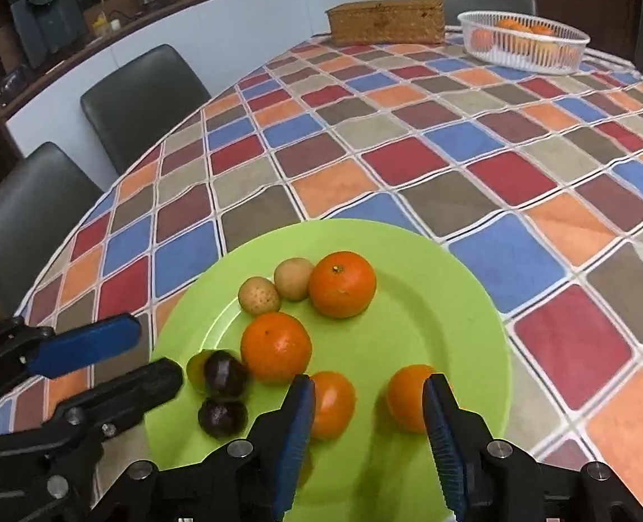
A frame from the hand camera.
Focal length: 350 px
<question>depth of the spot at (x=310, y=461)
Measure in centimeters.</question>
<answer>approximately 16.2 cm</answer>
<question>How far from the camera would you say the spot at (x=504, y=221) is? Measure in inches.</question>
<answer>approximately 9.7 in</answer>
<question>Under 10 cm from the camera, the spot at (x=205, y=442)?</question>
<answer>nope</answer>
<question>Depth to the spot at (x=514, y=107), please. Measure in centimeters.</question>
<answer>approximately 37.3 cm</answer>
